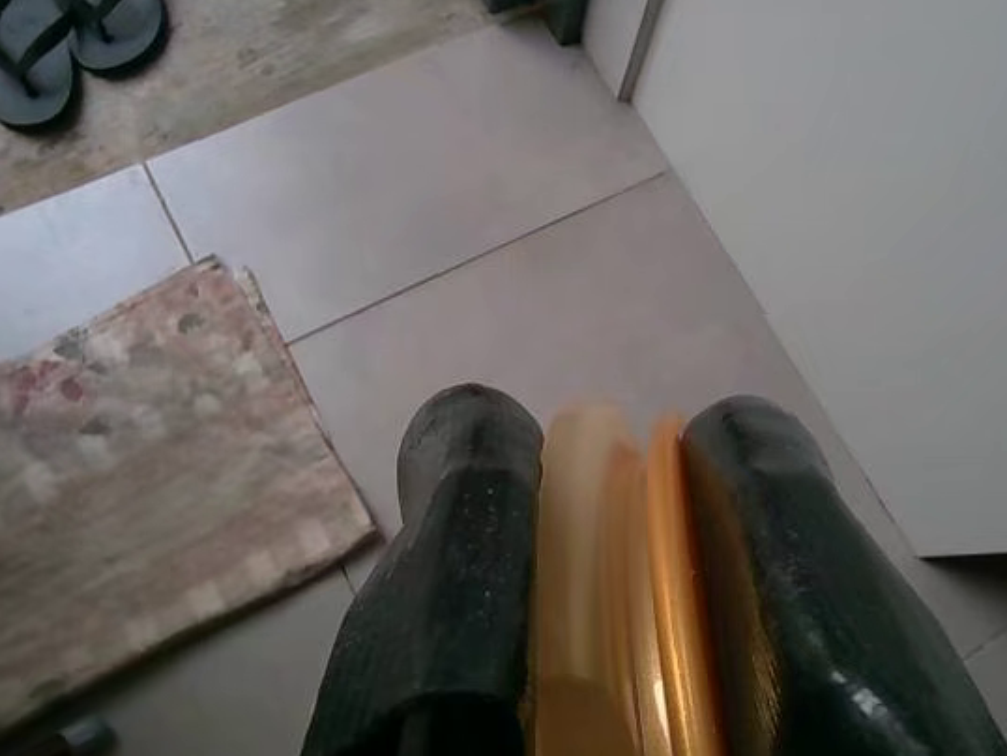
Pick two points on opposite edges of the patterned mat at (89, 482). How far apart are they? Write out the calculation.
True size ≈ 30.6 cm
Edges: (26, 356), (169, 643)
Size in the image = sqrt((169 - 26)^2 + (643 - 356)^2) = 321 px
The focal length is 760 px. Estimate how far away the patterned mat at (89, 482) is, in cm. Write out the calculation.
Distance = focal length * true size / size in the image = 760 * 30.6 / 321 = 72.4 cm
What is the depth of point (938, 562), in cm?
80.2
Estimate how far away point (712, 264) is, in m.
0.829
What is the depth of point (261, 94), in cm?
86.8
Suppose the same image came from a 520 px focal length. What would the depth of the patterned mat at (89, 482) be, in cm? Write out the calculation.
Distance = focal length * true size / size in the image = 520 * 30.6 / 321 = 49.6 cm
